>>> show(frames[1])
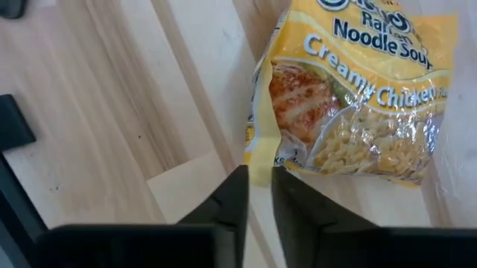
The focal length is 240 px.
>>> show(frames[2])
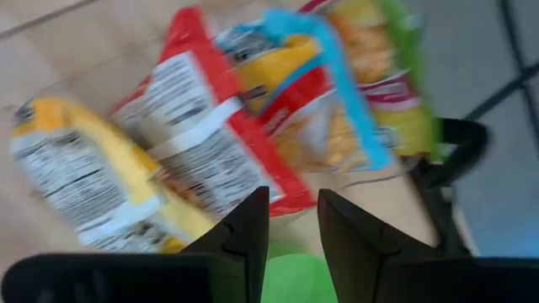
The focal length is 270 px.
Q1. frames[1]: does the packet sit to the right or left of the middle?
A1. right

